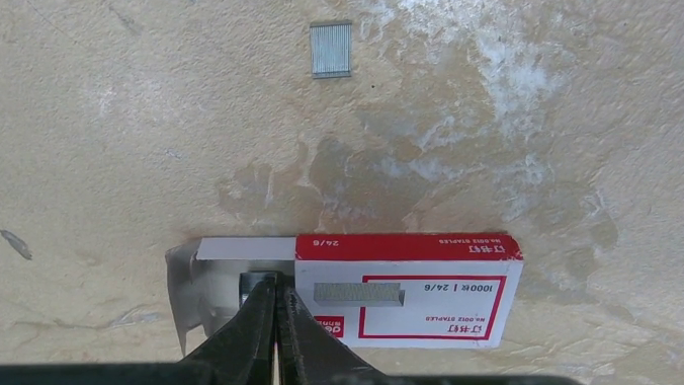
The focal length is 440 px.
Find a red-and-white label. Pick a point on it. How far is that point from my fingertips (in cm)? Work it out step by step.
Where the fingertips would meet: at (273, 316), depth ≈ 14.8 cm
Red-and-white label: at (367, 246), depth ≈ 13.6 cm
Ahead = object depth − fingertip depth = 13.6 − 14.8 = -1.2 cm
Right of the fingertips ≈ 2.9 cm
Down from the fingertips ≈ -2.3 cm
Straight-line distance = √(ahead² + right² + down²) = √((-1.2)² + 2.9² + (-2.3)²) = 3.9 cm
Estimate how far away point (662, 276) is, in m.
0.144
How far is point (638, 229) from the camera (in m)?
0.135
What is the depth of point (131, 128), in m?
0.129
